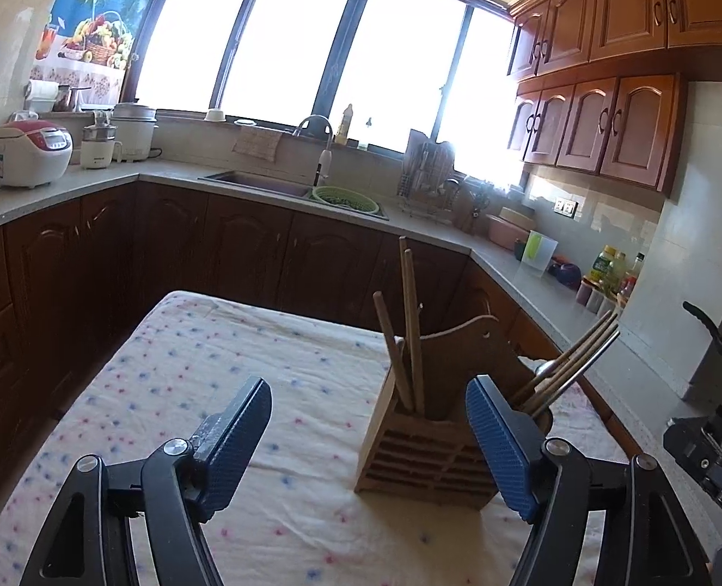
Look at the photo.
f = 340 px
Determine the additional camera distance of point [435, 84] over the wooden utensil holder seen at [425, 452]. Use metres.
1.41
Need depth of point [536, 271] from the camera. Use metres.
1.27
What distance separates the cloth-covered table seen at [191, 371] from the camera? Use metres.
0.37
